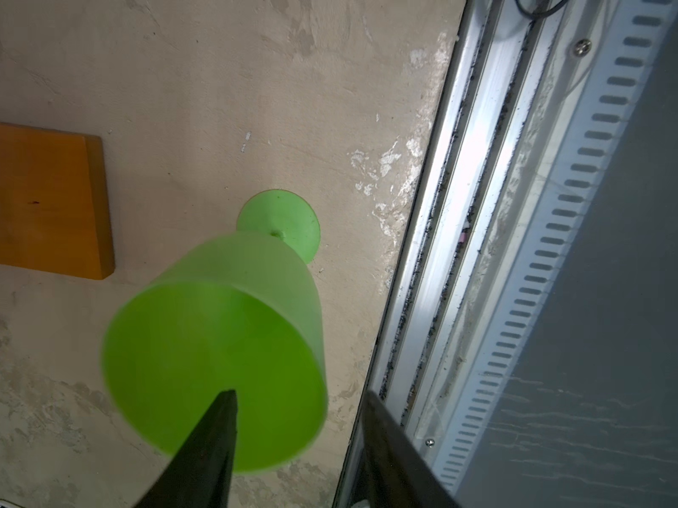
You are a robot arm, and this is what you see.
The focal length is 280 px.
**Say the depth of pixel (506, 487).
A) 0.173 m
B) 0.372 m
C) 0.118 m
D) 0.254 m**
B)

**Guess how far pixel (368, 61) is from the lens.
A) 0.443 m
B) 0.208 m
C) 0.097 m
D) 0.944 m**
B)

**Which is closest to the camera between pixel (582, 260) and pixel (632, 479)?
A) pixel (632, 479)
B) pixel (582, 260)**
B)

